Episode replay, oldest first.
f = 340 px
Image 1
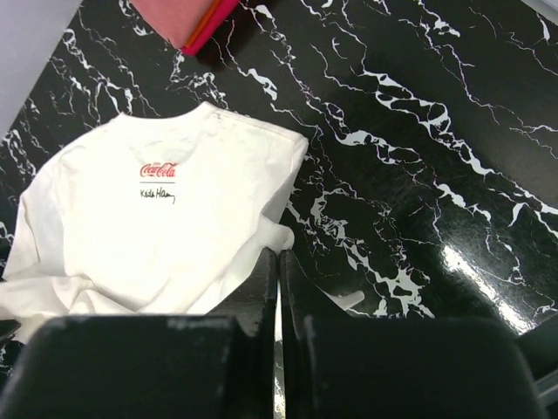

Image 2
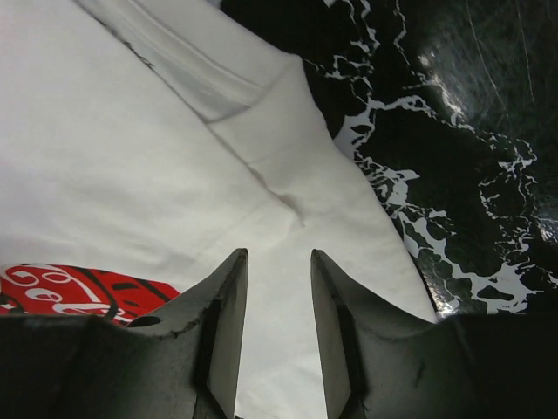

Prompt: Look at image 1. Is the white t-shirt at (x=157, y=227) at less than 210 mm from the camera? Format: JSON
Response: {"estimate": false}

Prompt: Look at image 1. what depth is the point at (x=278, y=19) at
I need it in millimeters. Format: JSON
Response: {"estimate_mm": 385}

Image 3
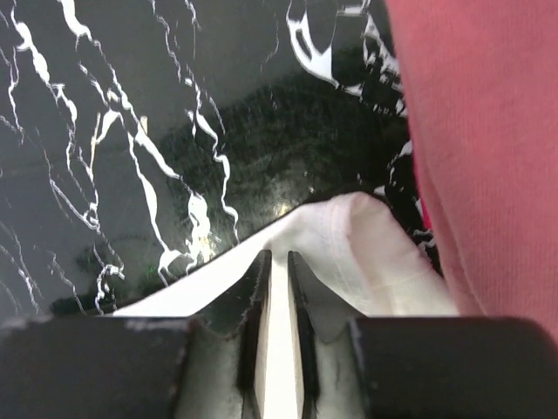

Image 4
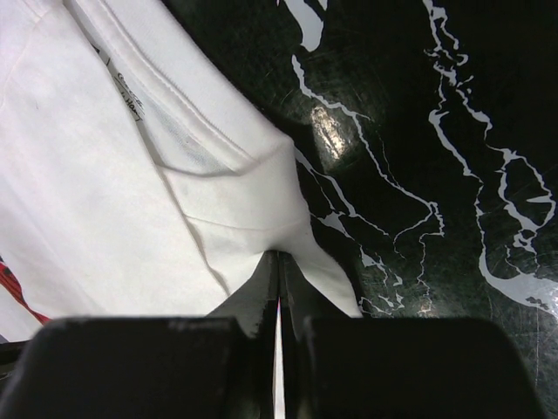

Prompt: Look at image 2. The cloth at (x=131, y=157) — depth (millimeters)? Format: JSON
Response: {"estimate_mm": 182}

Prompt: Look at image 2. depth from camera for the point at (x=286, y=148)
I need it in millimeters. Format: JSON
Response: {"estimate_mm": 161}

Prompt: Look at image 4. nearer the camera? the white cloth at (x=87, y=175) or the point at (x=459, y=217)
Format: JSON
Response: {"estimate": "point at (x=459, y=217)"}

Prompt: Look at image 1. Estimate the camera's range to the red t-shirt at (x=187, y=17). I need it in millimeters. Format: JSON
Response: {"estimate_mm": 379}

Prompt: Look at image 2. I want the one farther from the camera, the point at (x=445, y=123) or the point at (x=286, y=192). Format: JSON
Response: {"estimate": "point at (x=286, y=192)"}

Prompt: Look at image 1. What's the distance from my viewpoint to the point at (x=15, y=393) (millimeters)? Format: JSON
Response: {"estimate_mm": 30}

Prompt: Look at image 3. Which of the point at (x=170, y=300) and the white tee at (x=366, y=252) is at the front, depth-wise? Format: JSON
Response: {"estimate": "white tee at (x=366, y=252)"}

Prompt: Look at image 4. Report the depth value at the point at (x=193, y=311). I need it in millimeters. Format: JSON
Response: {"estimate_mm": 210}

